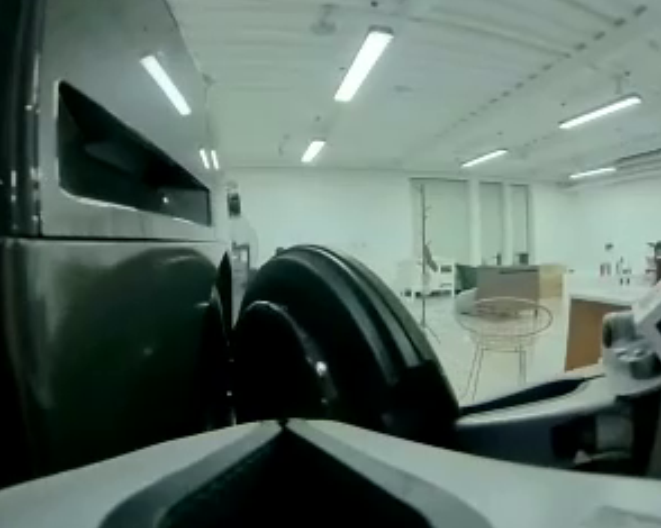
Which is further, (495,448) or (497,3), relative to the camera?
(497,3)

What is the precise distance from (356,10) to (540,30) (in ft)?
5.387

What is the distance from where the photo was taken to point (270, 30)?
8.142 ft

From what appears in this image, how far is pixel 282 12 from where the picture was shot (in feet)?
7.443

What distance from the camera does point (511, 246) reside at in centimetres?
610.9

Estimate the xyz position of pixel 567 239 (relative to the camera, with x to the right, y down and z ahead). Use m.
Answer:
(4.672, -0.472, 6.210)

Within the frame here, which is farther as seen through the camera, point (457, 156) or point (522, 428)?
point (457, 156)

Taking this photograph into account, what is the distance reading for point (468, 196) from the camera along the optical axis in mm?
6059

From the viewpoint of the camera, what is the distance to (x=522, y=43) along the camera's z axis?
106.26 inches

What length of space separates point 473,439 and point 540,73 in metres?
4.284

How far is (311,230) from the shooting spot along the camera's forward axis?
5.590 meters

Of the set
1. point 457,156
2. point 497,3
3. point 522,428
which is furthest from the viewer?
point 457,156

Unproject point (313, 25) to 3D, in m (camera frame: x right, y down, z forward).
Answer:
(-0.064, -1.615, 2.035)

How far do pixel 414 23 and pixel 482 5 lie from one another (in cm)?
59.9

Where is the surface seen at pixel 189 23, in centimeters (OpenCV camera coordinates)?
(-106.5, -197.0, 224.6)

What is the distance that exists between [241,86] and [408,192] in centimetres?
339.5

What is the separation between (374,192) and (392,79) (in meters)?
2.382

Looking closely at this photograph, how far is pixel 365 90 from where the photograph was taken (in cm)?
373.0

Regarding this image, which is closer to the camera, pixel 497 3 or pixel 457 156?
pixel 497 3

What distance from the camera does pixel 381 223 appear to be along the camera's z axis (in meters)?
5.727

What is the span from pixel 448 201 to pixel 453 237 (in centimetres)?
63.9

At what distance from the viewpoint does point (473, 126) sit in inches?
186.90

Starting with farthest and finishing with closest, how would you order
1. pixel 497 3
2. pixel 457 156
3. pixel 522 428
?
1. pixel 457 156
2. pixel 497 3
3. pixel 522 428
